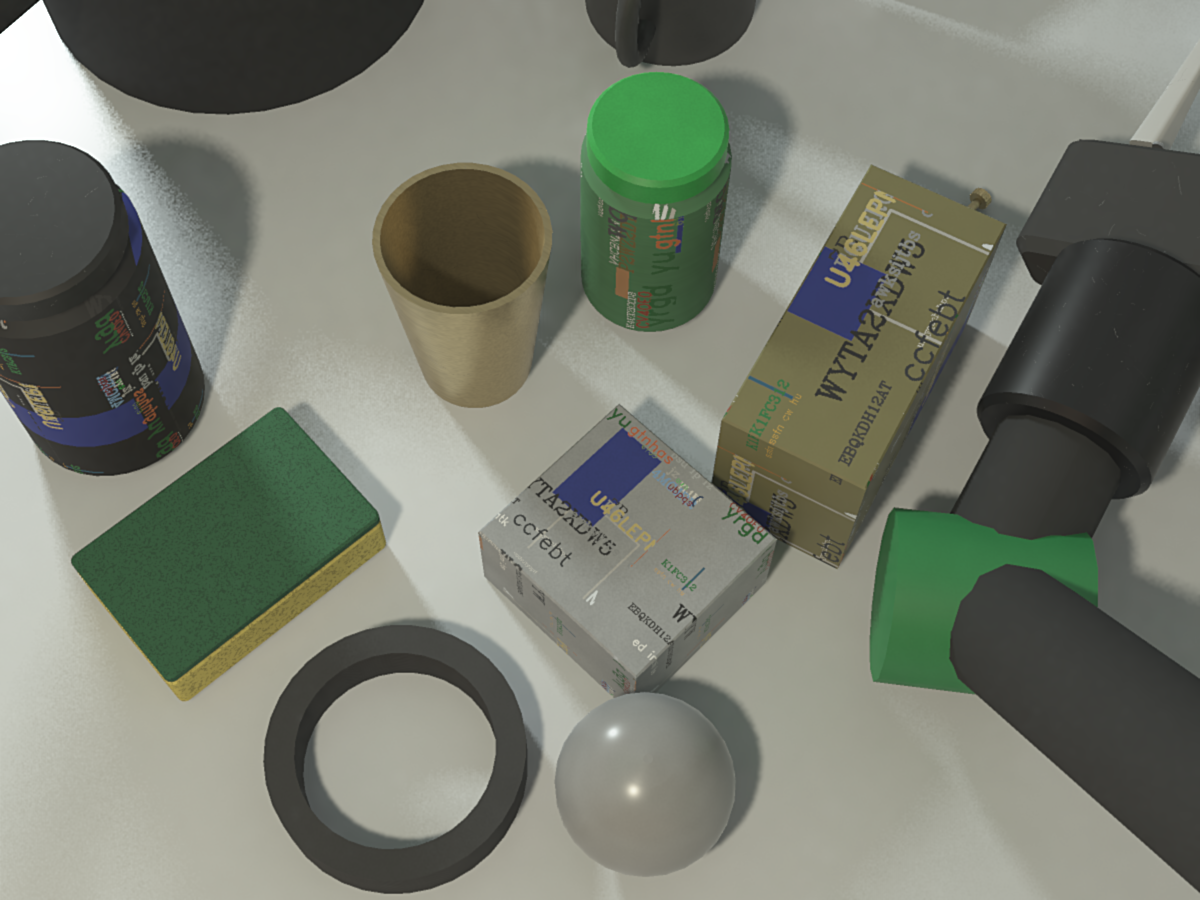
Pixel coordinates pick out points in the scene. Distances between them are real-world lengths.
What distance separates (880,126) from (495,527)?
290 mm

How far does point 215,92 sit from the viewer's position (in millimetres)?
780

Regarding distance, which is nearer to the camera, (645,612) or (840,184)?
(645,612)

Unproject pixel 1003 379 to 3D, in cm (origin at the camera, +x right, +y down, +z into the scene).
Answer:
(15.4, -2.7, 64.3)

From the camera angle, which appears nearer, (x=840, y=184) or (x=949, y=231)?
(x=949, y=231)

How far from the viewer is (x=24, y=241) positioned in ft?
1.96

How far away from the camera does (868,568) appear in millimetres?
697

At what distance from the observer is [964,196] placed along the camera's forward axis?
779mm

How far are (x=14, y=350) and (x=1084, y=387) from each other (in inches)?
15.39

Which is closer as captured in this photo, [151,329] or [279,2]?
[151,329]

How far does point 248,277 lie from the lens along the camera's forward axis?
2.480 ft

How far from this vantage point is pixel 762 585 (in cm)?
69.1

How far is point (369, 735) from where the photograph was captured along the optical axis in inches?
26.12

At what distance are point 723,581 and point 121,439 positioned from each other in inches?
9.82

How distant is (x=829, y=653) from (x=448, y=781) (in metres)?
0.16

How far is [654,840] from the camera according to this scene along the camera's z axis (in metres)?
0.59

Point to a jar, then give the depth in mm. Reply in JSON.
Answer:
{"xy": [653, 200], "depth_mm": 653}

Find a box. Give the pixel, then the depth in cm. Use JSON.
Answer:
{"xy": [625, 555], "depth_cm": 64.7}

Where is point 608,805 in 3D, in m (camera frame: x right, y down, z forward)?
(0.003, 0.125, 0.592)
